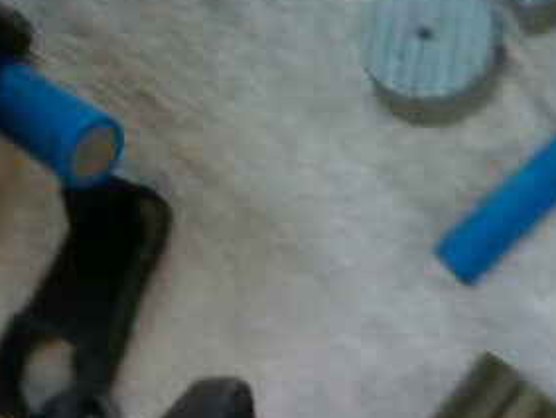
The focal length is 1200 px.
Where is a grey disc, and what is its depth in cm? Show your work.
Position in the image: (434, 36)
Endpoints: (365, 47), (497, 47)
Span in the image = 497 - 365 = 132 px
Physical span ≈ 4.6 cm
Depth = focal length × physical span / span in the image = 1200 × 4.6 / 132 = 41.8 cm
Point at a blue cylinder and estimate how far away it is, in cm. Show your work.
Position in the image: (517, 206)
Endpoints: (501, 186), (535, 224)
Span in the image = √((535 - 501)² + (224 - 186)²) = 51 px
Physical span ≈ 1.7 cm
Depth = focal length × physical span / span in the image = 1200 × 1.7 / 51 = 40.0 cm
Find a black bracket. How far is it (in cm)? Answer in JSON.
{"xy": [83, 308], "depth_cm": 41.5}
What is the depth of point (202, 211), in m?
0.436
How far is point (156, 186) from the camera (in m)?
0.442
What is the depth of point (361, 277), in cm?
42.2
